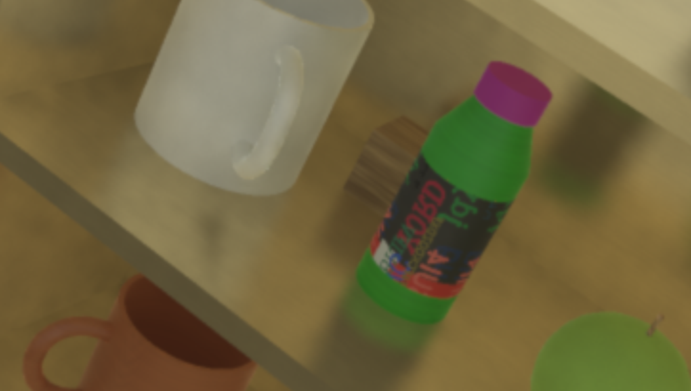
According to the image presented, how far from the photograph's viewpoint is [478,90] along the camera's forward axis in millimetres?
571

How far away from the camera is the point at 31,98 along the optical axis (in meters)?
0.623

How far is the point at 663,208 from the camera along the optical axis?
2.197ft

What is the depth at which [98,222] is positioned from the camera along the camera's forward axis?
1.876ft

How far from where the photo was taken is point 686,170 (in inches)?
25.99
